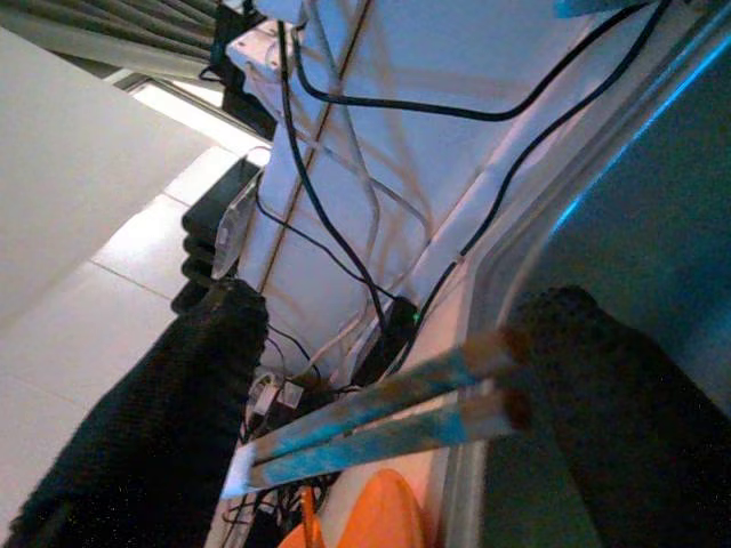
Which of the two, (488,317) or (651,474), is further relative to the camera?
(488,317)

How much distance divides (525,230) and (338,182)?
19.7 centimetres

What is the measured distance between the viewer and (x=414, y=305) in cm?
57.7

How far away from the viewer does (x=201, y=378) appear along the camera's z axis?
7.1cm

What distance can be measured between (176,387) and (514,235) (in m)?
0.369

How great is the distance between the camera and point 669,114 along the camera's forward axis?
11.13 inches

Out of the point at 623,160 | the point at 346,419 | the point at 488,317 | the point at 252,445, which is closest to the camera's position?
the point at 346,419

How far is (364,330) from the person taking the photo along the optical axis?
0.656 meters

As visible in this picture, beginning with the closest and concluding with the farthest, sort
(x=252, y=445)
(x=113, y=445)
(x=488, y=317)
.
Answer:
(x=113, y=445) → (x=252, y=445) → (x=488, y=317)

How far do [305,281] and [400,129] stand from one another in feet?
0.869

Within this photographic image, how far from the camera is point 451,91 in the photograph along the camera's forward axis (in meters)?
0.392

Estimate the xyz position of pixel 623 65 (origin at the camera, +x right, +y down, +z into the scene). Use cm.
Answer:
(18.5, -14.8, 33.2)

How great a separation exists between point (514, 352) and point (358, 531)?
35.1 centimetres

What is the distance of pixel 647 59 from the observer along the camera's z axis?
1.033 feet

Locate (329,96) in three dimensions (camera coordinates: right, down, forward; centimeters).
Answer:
(-2.9, -12.9, 34.3)

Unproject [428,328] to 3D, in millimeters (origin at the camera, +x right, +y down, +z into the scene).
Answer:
(69, 67, 517)

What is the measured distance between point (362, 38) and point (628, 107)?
0.209 metres

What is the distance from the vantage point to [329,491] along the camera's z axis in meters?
0.592

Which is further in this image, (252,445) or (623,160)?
(623,160)

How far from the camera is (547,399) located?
0.263ft

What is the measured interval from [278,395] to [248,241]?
0.953 ft

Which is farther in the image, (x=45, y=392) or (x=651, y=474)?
(x=45, y=392)

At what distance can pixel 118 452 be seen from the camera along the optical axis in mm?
57
